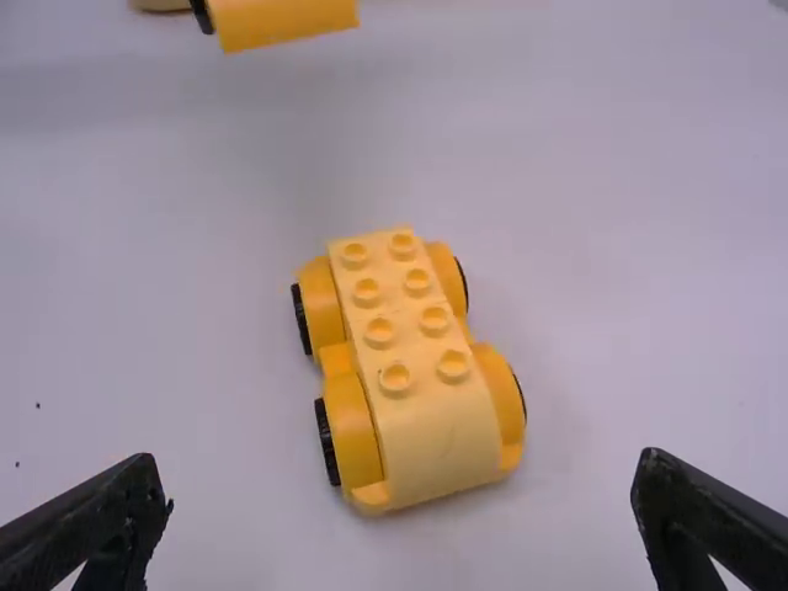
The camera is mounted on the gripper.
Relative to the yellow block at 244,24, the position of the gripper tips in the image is lower.
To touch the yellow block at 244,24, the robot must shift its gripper 1.4 inches left, 3.2 inches up and 2.0 inches forward.
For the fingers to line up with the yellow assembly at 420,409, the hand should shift 0.2 inches right.
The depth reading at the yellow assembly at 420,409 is 5.0 inches.
